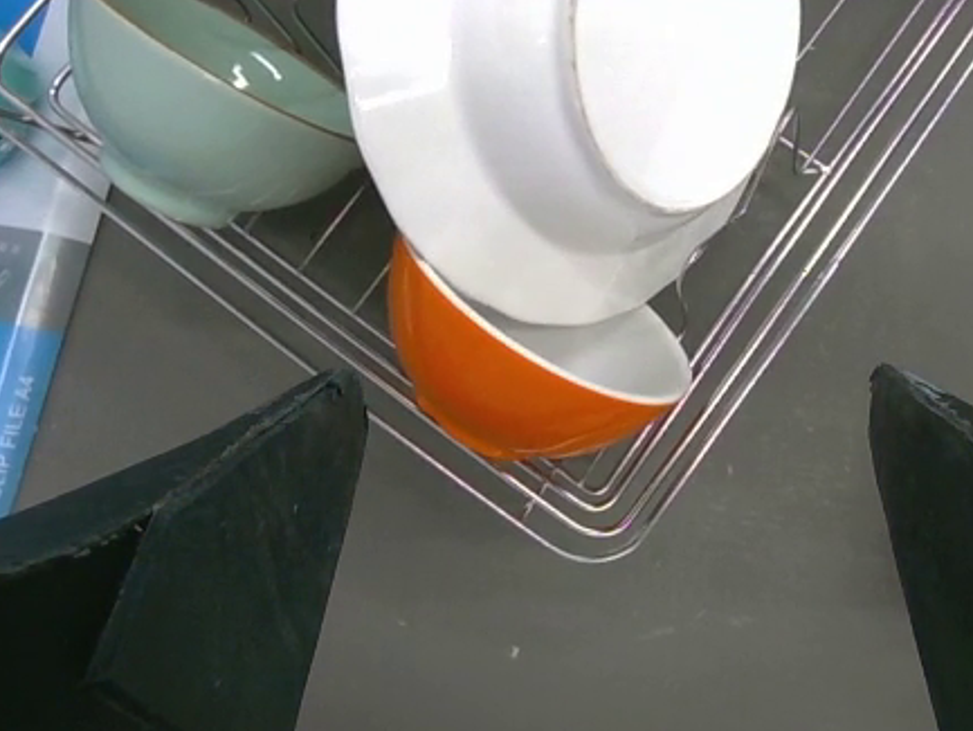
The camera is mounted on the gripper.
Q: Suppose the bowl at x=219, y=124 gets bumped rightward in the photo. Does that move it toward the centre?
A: yes
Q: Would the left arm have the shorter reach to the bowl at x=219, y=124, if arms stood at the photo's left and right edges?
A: yes
